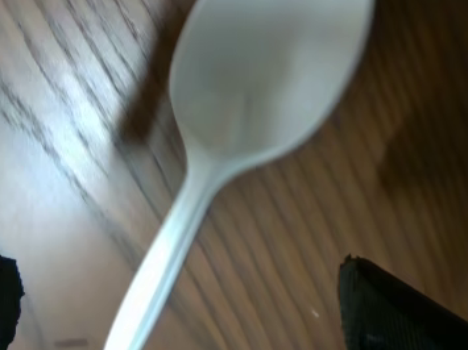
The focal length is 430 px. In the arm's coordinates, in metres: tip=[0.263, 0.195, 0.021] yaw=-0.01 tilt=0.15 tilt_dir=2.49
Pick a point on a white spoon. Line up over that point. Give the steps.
White spoon: at (278, 24)
Where the gripper would land: (184, 208)
Gap right in the image: about 0.020 m
Gap up in the image: about 0.053 m
Image right, in the arm's axes = (cos(yaw), sin(yaw)) = (cos(-0.01), sin(-0.01)) = (1.000, -0.010)
Image up, in the arm's axes = (-sin(yaw), cos(yaw)) = (0.010, 1.000)
Move = gap right * image right + gap up * image up = 0.020 * (1.000, -0.010) + 0.053 * (0.010, 1.000) = (0.021, 0.053) m
New position = tip + move = (0.263, 0.195) + (0.021, 0.053) = (0.284, 0.248) m
Distance to move = sqrt(0.021^2 + 0.053^2) = 0.057 m
Lined up before the move (within 0.02 m)? 0.057 >= 0.02, so no
